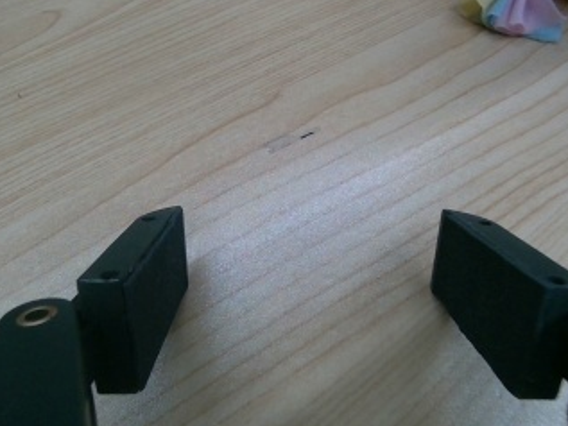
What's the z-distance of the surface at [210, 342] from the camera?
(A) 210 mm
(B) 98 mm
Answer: B
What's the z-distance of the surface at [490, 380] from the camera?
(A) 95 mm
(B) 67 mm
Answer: A
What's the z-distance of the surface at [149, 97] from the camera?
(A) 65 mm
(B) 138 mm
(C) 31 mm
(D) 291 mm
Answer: B
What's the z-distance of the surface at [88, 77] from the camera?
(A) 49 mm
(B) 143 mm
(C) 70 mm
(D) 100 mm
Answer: B
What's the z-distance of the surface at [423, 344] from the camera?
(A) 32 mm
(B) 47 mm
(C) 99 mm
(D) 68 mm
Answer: C
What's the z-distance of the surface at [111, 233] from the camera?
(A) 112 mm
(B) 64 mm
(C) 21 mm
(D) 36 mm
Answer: A
